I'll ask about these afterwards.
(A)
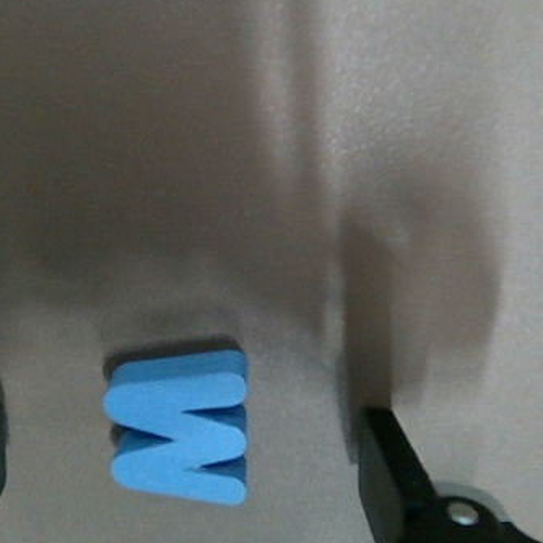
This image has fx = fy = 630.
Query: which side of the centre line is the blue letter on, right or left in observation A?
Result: Left
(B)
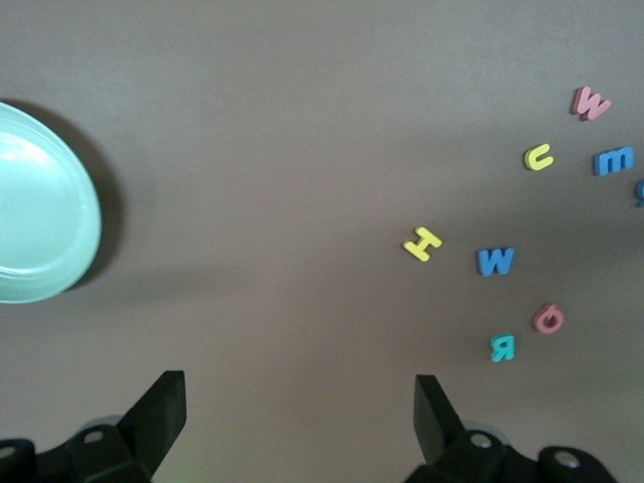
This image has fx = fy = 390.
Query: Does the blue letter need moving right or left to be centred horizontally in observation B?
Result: Left
